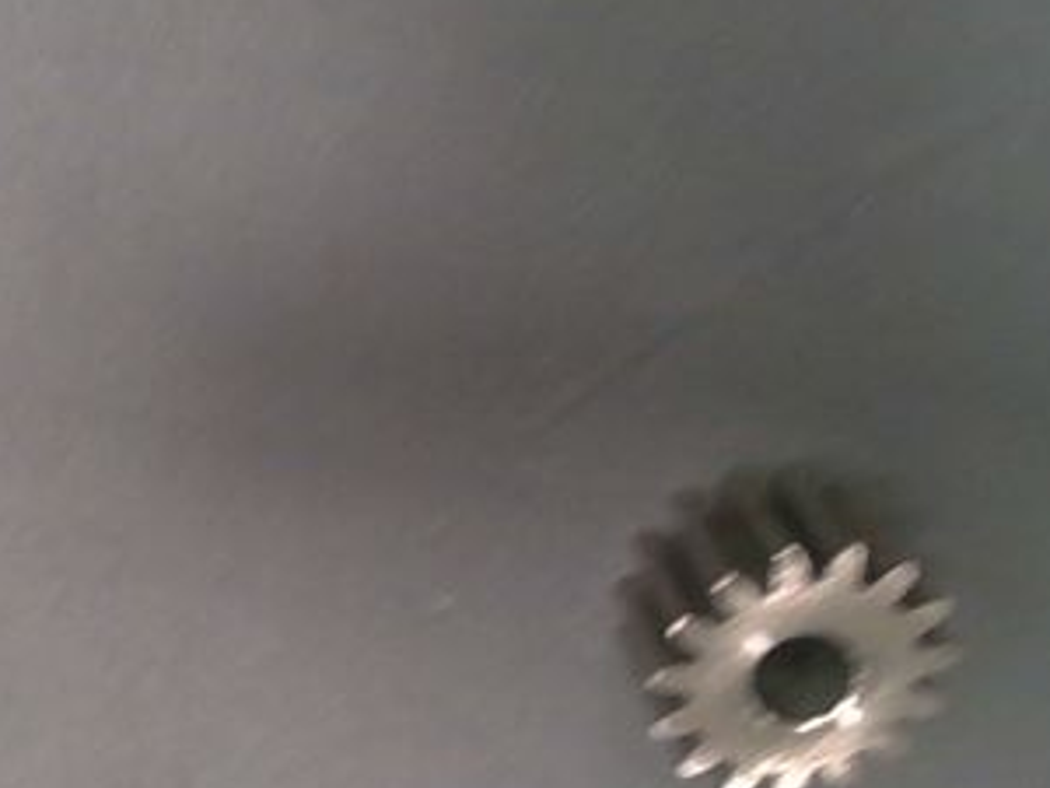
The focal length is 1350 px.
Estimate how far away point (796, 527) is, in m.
0.200
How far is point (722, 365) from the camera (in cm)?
19.7
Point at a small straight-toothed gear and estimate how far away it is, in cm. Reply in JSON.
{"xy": [796, 653], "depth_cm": 19.9}
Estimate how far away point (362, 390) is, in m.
0.196
